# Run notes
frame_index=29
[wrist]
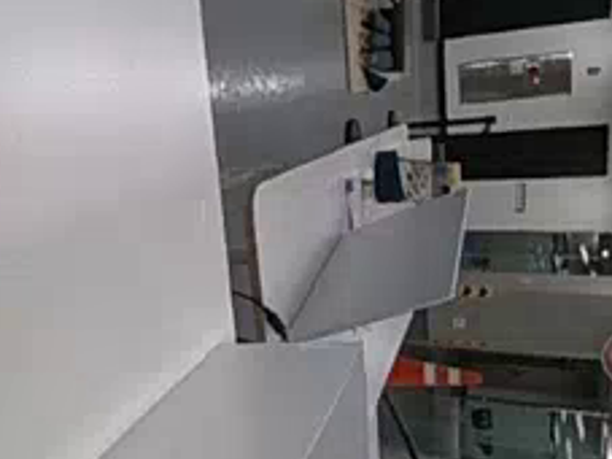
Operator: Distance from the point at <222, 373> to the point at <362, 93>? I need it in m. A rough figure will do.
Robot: 4.6 m
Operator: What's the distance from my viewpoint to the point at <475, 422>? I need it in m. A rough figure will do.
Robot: 11.2 m
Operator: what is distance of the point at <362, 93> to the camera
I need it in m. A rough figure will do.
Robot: 4.7 m
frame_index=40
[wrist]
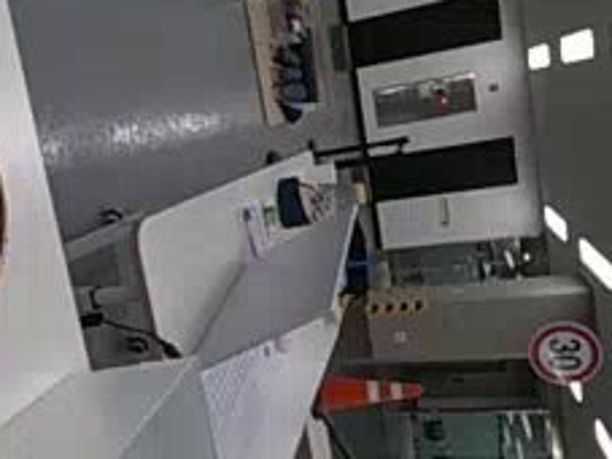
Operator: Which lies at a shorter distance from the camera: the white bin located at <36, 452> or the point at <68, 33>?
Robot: the white bin located at <36, 452>
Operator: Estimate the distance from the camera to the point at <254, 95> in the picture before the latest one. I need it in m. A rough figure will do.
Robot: 3.0 m
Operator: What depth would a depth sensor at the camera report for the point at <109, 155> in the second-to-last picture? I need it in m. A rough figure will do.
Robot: 0.3 m
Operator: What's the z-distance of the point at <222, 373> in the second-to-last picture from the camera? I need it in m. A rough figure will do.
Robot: 0.3 m
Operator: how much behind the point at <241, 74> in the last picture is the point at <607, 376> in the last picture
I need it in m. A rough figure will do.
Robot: 3.1 m
